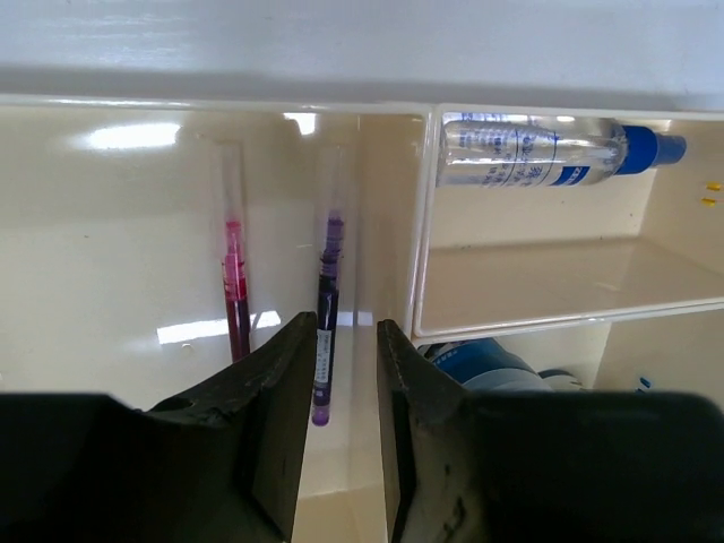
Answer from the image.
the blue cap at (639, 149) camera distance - 19.4 cm
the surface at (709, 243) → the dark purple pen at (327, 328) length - 18.6 cm
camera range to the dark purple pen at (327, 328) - 21.1 cm
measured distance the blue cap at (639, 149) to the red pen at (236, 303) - 19.2 cm
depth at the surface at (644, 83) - 21.3 cm
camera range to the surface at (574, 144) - 18.4 cm
